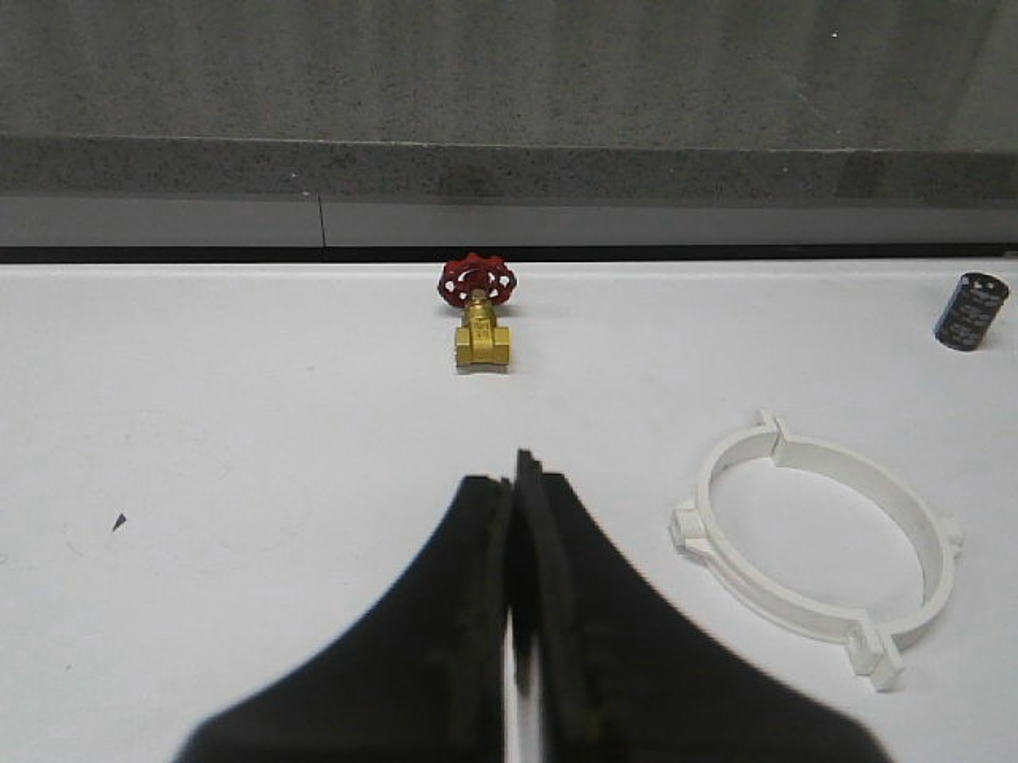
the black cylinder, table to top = 4.8 cm.
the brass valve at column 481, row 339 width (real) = 3.0 cm.
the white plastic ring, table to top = 1.7 cm.
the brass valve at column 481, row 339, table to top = 2.5 cm.
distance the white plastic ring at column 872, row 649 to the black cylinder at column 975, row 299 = 27.7 cm.
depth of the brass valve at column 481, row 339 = 48.3 cm.
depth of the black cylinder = 51.2 cm.
